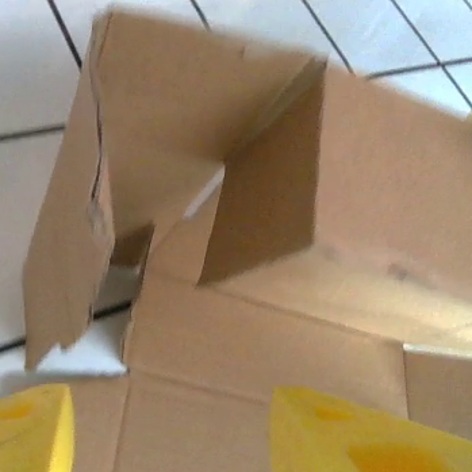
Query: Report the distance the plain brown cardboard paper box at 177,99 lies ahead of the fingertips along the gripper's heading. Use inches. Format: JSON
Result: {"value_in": 2.8}
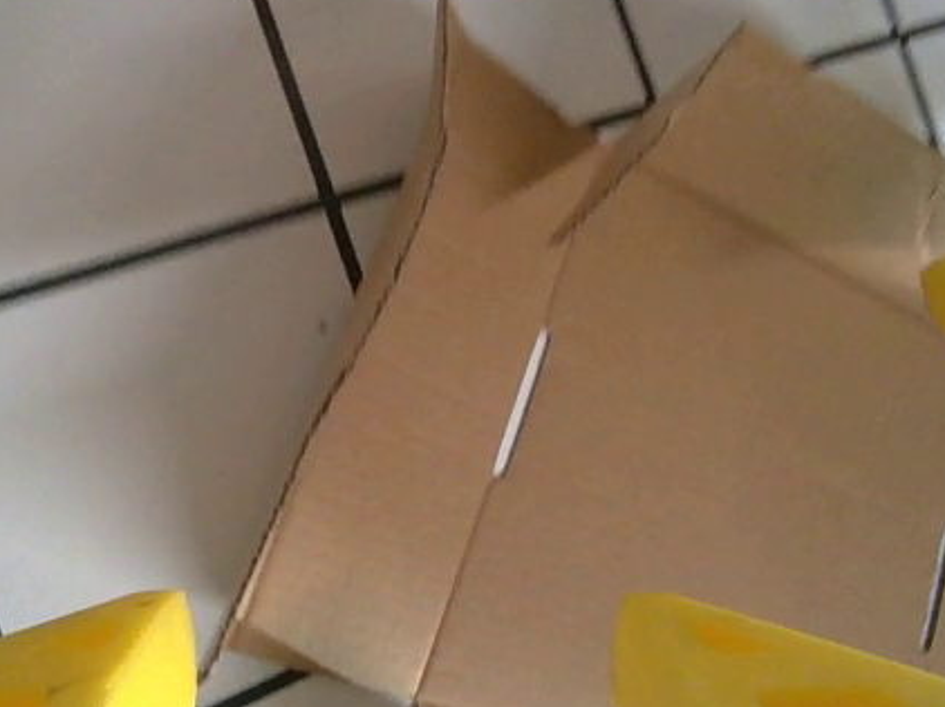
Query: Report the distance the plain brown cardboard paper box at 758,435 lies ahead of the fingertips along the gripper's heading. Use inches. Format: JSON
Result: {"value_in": 5.4}
